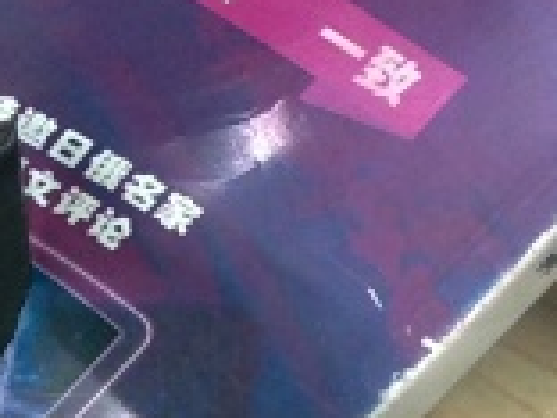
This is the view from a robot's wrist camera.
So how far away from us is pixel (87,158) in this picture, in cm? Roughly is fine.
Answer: 10 cm
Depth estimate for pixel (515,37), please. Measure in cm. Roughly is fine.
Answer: 10 cm
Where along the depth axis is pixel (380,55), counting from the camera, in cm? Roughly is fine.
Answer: 10 cm
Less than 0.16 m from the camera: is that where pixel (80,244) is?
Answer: Yep
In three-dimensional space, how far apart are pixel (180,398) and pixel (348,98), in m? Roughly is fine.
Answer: 0.04 m
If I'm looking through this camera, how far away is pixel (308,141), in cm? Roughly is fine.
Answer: 11 cm
